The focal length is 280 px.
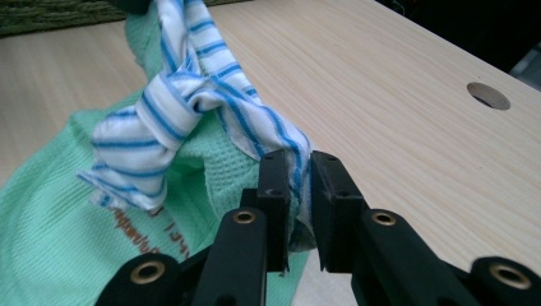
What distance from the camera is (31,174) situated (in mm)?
160

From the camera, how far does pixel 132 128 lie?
0.296 feet

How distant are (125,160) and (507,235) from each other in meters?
0.25

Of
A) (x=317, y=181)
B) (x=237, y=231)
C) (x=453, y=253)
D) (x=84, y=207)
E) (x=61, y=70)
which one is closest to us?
(x=237, y=231)

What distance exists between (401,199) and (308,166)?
13.7 centimetres

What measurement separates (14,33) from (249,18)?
22.8cm

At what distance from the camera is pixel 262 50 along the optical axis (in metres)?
0.29

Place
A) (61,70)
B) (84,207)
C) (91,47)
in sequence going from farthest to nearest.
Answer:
(91,47) > (61,70) > (84,207)

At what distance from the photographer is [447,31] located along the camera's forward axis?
1.28m

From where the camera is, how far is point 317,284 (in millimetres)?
154

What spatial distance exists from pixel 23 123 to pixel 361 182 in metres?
0.24

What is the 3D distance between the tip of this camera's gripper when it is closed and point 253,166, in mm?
23

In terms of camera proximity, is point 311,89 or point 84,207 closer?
point 84,207

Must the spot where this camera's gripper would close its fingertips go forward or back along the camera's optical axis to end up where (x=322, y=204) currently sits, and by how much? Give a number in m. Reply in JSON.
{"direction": "back", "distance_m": 0.033}

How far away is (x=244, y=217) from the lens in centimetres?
6.8

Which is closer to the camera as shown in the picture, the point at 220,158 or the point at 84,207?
the point at 220,158

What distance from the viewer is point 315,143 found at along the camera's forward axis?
8.72 inches

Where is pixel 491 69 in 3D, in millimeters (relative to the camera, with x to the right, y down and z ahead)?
(294, -111, 365)

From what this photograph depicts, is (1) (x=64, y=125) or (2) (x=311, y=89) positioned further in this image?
(2) (x=311, y=89)

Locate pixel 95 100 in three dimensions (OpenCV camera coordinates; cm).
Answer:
(-13.4, -4.0, 21.2)

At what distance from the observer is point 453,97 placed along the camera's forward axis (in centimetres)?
30.2

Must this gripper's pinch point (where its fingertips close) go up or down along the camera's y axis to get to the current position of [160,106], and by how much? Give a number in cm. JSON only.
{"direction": "up", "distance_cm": 2.1}

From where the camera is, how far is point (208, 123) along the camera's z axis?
9.6 centimetres

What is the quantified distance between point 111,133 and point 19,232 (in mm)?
89

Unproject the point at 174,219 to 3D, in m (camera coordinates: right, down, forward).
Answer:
(-0.050, 0.035, 0.145)

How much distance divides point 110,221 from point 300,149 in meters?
0.10

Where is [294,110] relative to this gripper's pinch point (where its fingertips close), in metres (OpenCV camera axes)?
(0.012, -0.043, 0.129)
